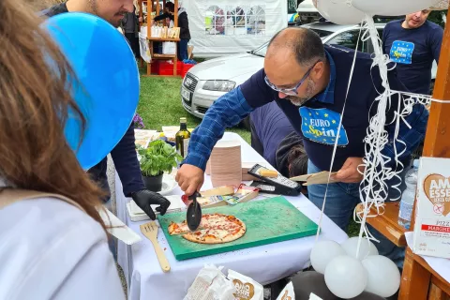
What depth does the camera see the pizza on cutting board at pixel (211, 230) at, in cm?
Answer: about 242.4 cm
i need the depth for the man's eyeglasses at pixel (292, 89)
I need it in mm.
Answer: about 2540 mm
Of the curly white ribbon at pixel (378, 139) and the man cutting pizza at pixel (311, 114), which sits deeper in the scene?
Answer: the man cutting pizza
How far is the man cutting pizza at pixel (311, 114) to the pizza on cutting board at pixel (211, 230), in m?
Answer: about 0.666 m
